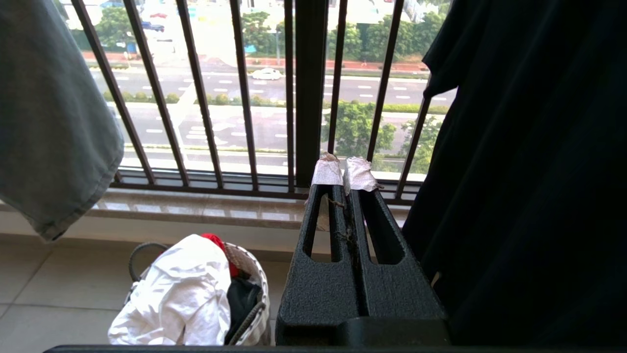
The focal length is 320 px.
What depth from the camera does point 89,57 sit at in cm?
99.2

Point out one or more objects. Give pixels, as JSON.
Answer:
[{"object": "white cloth", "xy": [180, 294]}, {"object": "laundry basket", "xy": [255, 280]}]

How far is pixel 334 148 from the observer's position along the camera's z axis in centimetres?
116.3

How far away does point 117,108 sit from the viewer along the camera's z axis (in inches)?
43.87
